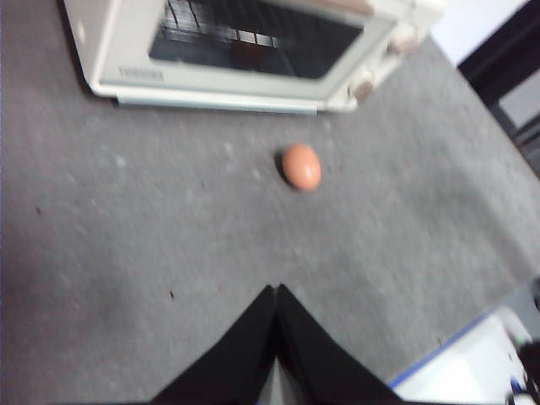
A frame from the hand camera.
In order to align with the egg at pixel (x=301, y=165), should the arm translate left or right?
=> Right.
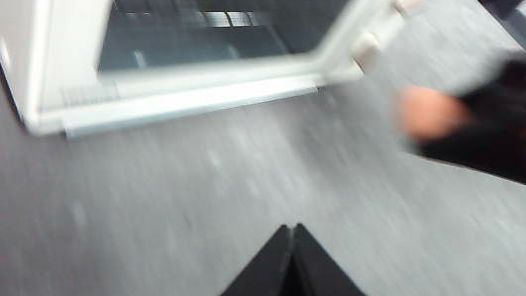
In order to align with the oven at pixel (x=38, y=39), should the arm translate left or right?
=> Left.
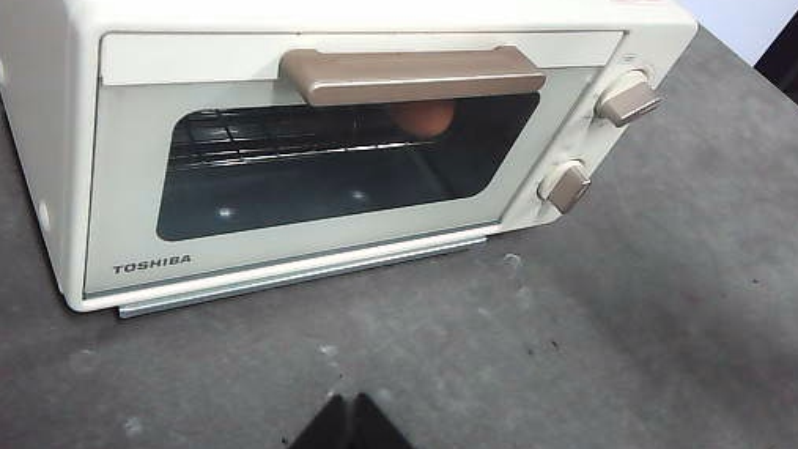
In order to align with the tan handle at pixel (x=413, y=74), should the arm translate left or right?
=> Right.
